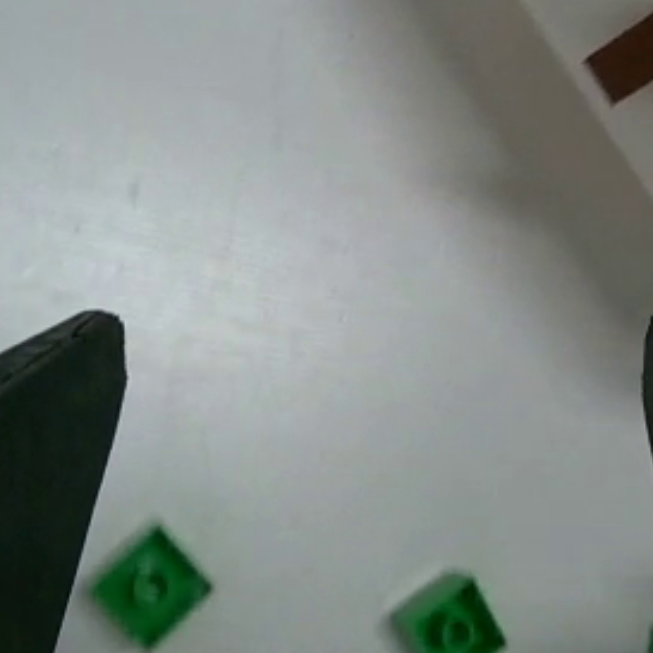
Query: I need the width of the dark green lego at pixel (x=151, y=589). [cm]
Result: 3 cm.
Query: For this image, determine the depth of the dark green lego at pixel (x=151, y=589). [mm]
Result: 327 mm.
